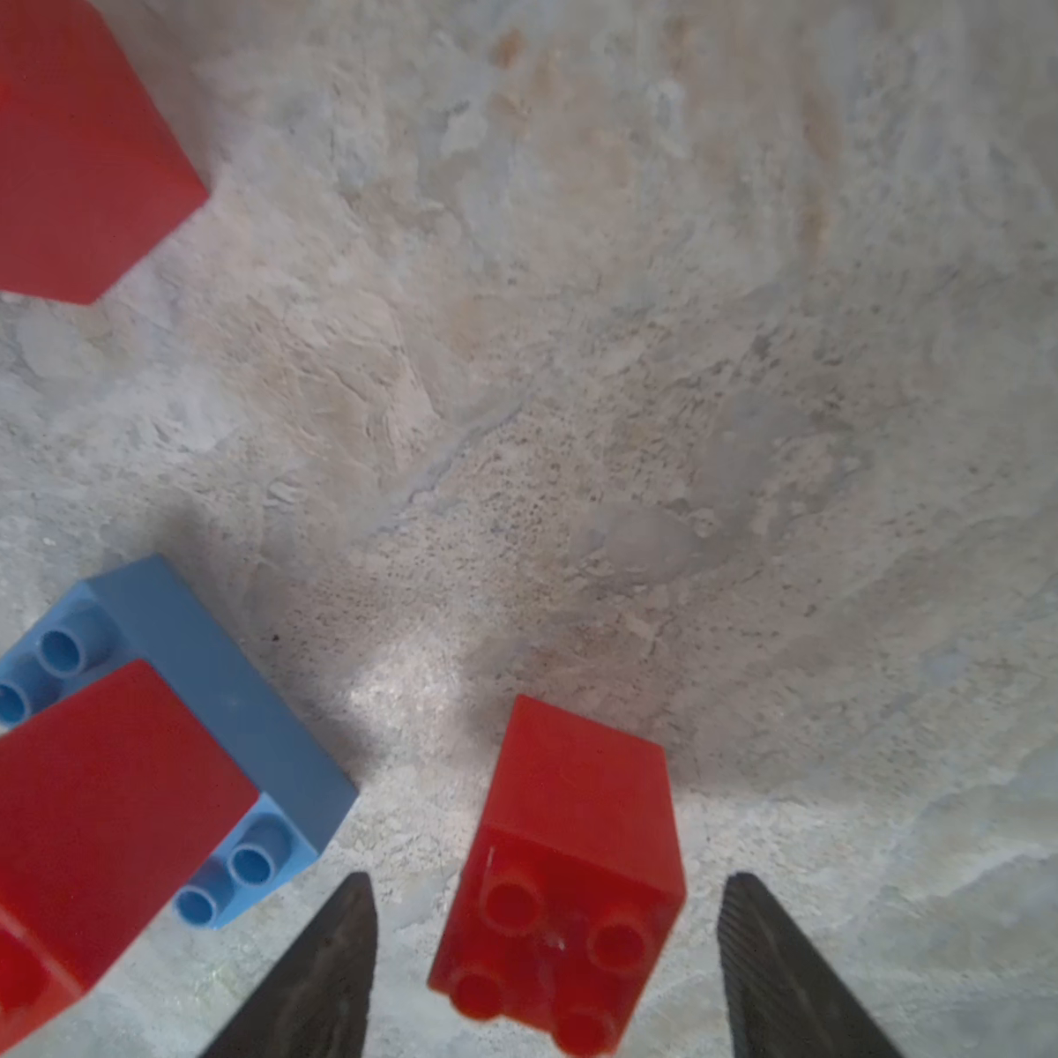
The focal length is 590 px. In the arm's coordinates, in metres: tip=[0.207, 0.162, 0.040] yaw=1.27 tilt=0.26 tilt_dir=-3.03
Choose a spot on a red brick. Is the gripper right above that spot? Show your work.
Red brick: at (571, 879)
Going straight down, the gripper lands at: (555, 895)
Offset right in the picture: about 0.002 m
Offset up in the picture: about 0.010 m
Picture right, in the arm's axes = (cos(yaw), sin(yaw)) = (cos(1.27), sin(1.27)) = (0.296, 0.955)
Picture up, in the arm's axes = (-sin(yaw), cos(yaw)) = (-0.955, 0.296)
Move = offset right * picture right + offset up * picture up = 0.002 * (0.296, 0.955) + 0.010 * (-0.955, 0.296) = (-0.009, 0.005) m
New position = tip + move = (0.207, 0.162) + (-0.009, 0.005) = (0.198, 0.167) m
Distance to move = sqrt((-0.009)^2 + 0.005^2) = 0.010 m
Lined up (within 0.02 m)? 0.010 < 0.02, so yes
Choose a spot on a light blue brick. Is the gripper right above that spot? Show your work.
Light blue brick: at (243, 695)
Going straight down, the gripper lands at: (555, 895)
Offset right in the picture: about -0.065 m
Offset up in the picture: about 0.020 m
Picture right, in the arm's axes = (cos(yaw), sin(yaw)) = (cos(1.27), sin(1.27)) = (0.296, 0.955)
Picture up, in the arm's axes = (-sin(yaw), cos(yaw)) = (-0.955, 0.296)
Move = offset right * picture right + offset up * picture up = -0.065 * (0.296, 0.955) + 0.020 * (-0.955, 0.296) = (-0.038, -0.056) m
New position = tip + move = (0.207, 0.162) + (-0.038, -0.056) = (0.169, 0.106) m
Distance to move = sqrt((-0.038)^2 + (-0.056)^2) = 0.068 m
Lined up (within 0.02 m)? 0.068 >= 0.02, so no
